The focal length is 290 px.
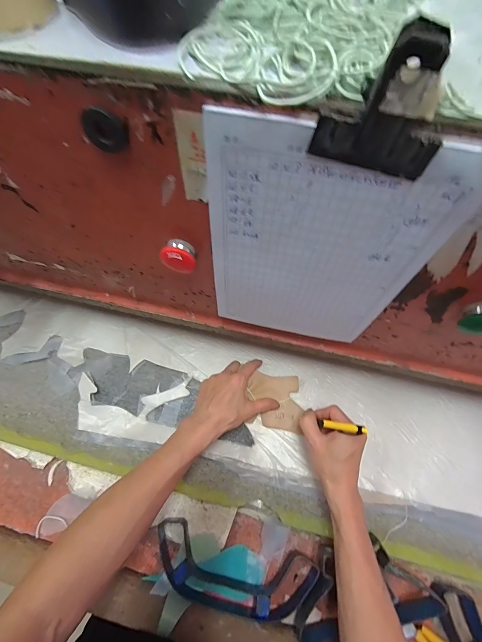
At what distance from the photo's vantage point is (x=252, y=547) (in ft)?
1.450

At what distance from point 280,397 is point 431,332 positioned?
0.822 feet

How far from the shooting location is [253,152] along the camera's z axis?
20.0 cm

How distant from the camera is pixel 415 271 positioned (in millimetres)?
257

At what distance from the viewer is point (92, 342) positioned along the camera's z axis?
1.783 ft

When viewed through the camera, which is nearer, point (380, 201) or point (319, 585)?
point (380, 201)

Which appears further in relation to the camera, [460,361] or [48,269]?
[48,269]

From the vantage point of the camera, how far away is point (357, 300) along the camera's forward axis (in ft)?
1.025

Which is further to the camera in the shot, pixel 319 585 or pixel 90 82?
pixel 319 585

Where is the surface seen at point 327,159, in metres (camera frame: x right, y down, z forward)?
(0.058, -0.108, 0.192)

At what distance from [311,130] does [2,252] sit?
47.0 centimetres

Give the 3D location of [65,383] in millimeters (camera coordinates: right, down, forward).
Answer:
(-316, 113, 517)

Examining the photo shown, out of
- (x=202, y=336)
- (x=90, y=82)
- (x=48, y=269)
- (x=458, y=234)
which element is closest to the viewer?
(x=90, y=82)

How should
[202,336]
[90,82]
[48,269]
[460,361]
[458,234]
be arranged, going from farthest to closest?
[202,336], [48,269], [460,361], [458,234], [90,82]

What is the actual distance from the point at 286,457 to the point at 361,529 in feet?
0.441

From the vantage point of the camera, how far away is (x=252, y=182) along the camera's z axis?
0.720ft

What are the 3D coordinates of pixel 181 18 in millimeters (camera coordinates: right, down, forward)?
(-40, -205, 194)

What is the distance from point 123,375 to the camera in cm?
52.6

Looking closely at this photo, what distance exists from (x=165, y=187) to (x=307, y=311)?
20.5 centimetres

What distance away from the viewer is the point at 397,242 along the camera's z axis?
23.7cm

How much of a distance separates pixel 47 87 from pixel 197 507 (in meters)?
0.530

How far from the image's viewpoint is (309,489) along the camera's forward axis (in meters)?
0.450

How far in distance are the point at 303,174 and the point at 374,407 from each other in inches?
16.89
